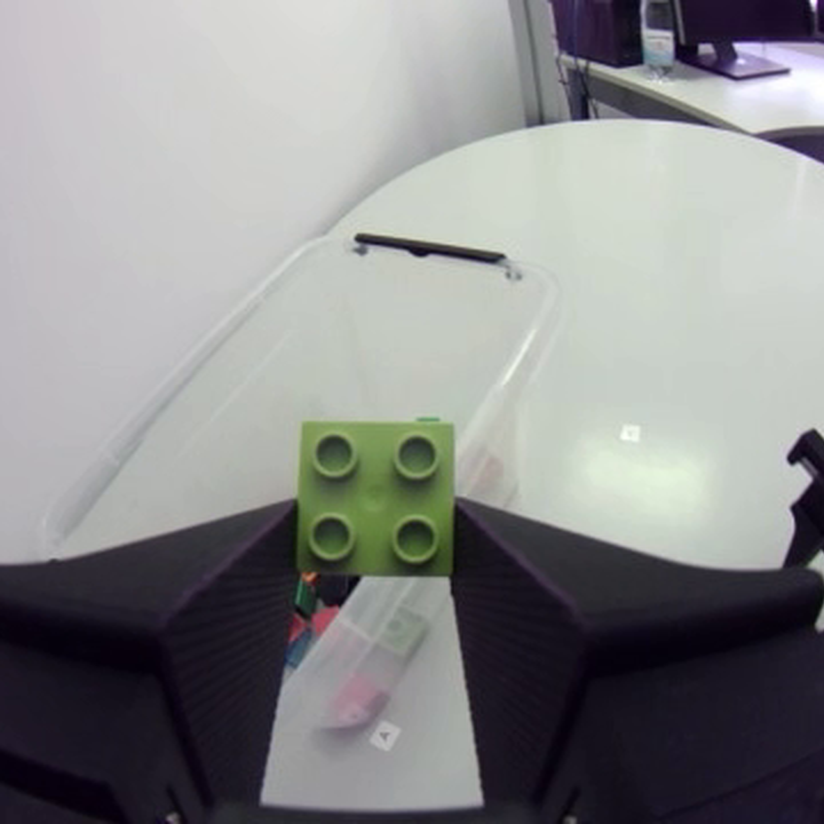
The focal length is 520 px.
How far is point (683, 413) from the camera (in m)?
0.382
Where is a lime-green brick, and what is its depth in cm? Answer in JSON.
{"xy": [376, 495], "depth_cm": 10.0}
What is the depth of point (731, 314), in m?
0.438
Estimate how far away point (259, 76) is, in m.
0.578
